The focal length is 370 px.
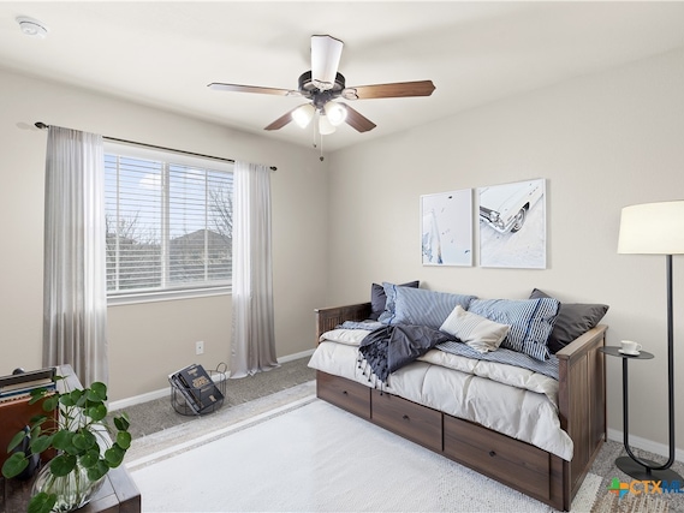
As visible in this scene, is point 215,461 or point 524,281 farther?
point 524,281

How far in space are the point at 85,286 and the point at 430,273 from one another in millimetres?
2960

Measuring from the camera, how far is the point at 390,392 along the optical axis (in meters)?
2.52

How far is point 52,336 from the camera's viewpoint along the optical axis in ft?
8.45

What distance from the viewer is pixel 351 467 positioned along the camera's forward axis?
2.21 m

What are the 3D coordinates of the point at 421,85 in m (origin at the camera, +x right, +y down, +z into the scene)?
(0.43, -0.94, 2.05)

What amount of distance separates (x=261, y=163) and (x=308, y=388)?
7.72ft

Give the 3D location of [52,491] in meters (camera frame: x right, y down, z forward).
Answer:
(-0.73, 0.59, 0.89)

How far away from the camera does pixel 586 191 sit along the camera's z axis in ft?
8.91

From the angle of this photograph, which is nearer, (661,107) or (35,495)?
(35,495)

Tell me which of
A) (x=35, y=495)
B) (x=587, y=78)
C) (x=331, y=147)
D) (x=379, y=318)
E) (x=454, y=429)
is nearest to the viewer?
(x=35, y=495)

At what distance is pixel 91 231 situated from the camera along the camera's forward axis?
277 cm

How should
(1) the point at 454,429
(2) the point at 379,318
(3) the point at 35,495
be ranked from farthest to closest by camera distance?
(2) the point at 379,318 → (1) the point at 454,429 → (3) the point at 35,495

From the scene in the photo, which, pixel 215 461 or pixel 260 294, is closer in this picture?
pixel 215 461

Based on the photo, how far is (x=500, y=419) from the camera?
2.01 m

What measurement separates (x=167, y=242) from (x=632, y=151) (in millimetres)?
3690

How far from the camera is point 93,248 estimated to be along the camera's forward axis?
2.77 meters

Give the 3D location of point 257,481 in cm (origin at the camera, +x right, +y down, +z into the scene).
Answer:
(-48, 127, 206)

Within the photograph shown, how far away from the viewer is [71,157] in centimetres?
266

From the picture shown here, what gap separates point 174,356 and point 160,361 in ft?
0.43

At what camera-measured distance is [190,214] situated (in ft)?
11.6

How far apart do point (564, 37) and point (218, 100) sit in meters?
2.46

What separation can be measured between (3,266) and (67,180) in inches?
28.6
